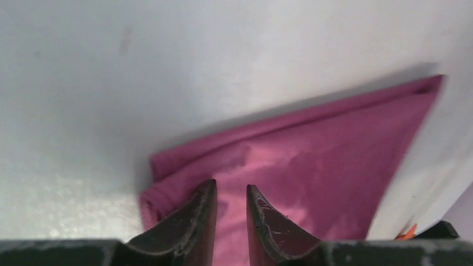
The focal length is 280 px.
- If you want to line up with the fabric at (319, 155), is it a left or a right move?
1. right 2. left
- 1.
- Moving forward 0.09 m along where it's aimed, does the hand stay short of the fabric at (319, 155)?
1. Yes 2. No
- 2.
